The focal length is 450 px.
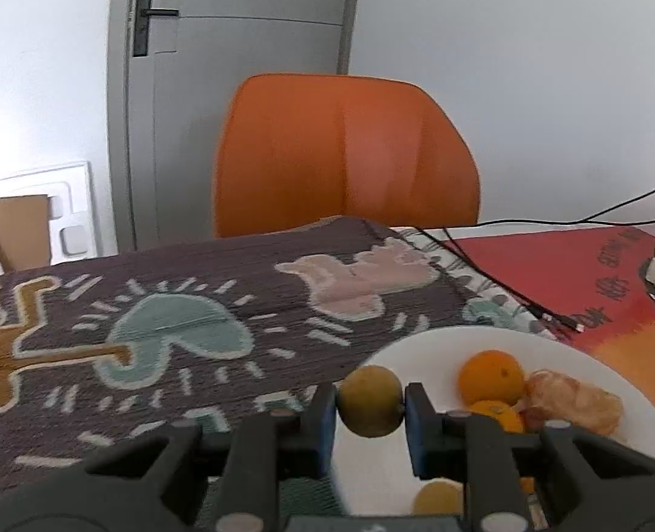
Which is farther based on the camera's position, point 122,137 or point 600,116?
point 122,137

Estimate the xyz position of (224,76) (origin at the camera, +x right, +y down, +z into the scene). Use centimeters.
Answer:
(-37.4, -66.6, 146.9)

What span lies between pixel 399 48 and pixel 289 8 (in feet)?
1.469

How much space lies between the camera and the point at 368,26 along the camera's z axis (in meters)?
1.465

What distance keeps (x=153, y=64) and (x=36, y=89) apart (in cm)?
42.4

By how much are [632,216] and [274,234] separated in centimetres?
68.9

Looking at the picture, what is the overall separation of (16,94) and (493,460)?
165.4 centimetres

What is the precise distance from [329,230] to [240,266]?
0.447ft

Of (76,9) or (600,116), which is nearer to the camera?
(600,116)

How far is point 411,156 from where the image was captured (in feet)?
2.555

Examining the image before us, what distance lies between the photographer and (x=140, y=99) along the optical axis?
4.518ft

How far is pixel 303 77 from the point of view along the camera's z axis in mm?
714

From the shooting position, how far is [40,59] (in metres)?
1.154

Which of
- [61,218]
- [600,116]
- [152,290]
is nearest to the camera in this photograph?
[152,290]

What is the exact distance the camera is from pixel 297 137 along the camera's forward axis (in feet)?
2.288

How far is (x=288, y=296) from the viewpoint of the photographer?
0.361 m

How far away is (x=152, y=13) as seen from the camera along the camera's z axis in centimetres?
124.6

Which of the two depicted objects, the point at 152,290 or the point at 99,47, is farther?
the point at 99,47

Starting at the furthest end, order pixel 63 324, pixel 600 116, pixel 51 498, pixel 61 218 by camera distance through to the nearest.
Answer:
pixel 61 218, pixel 600 116, pixel 63 324, pixel 51 498

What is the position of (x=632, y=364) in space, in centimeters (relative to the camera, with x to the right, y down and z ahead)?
(27.1, 8.7, 33.0)

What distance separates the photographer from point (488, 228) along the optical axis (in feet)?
1.900

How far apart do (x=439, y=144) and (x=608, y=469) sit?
76.2 centimetres

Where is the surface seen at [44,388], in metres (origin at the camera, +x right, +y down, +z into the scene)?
(-0.191, 0.078, 0.250)
